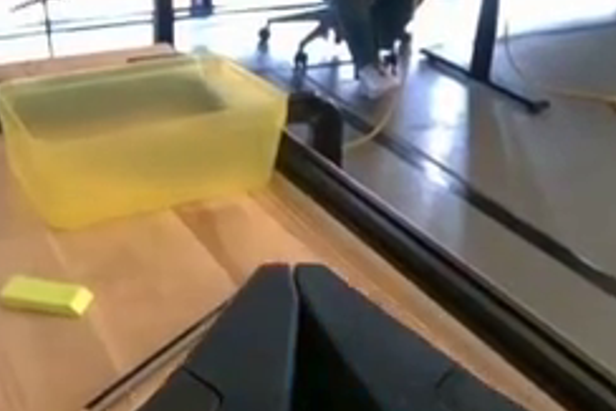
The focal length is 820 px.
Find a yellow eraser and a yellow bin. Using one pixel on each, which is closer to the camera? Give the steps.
Yellow eraser: at (41, 296), depth ≈ 45.6 cm
Yellow bin: at (147, 134), depth ≈ 52.9 cm
Depths: 45.6 < 52.9
Closer to the camera: yellow eraser
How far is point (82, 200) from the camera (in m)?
0.528
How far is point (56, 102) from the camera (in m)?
0.619
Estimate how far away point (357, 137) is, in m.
2.855
